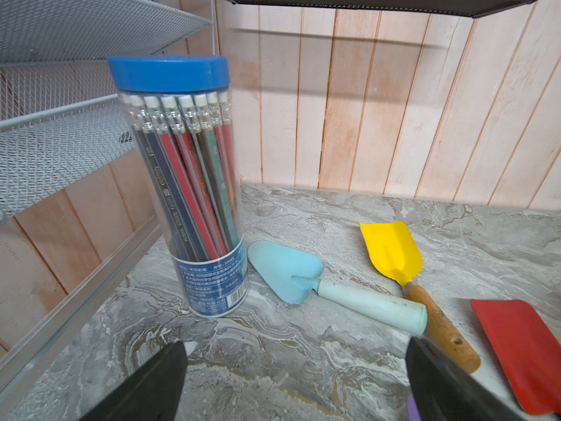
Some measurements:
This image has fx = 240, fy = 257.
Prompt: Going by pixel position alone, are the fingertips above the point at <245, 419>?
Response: Yes

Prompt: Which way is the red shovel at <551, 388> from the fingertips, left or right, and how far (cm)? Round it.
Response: Right 21 centimetres

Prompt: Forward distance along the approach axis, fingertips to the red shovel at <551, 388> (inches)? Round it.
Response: 2 inches

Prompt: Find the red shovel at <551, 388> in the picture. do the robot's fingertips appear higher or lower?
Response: Higher

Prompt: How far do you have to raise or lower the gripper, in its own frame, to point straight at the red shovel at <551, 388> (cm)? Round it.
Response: Down 12 centimetres

